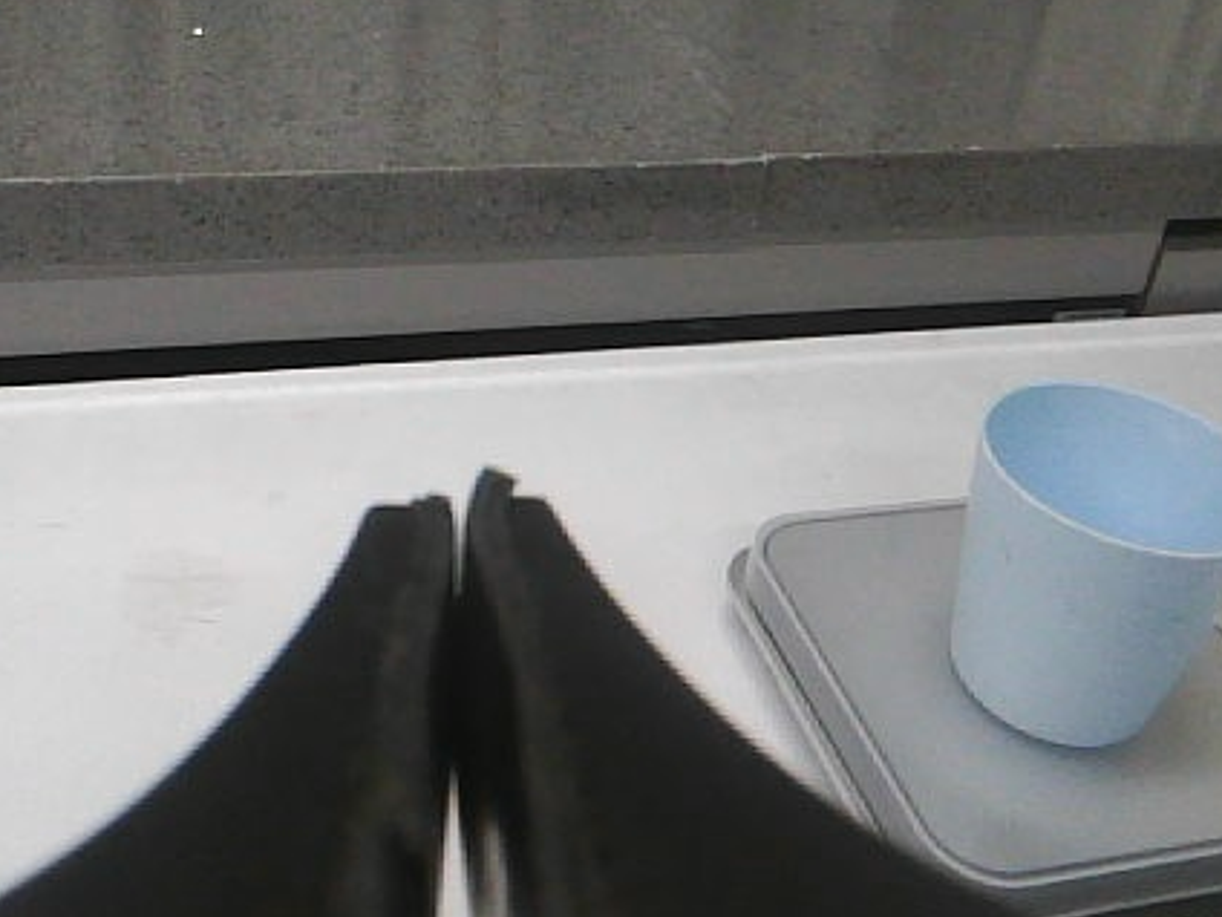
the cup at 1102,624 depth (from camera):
36.6 cm
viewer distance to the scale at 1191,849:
37.4 cm
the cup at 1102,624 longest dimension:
10.0 cm
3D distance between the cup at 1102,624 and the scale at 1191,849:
6.8 cm
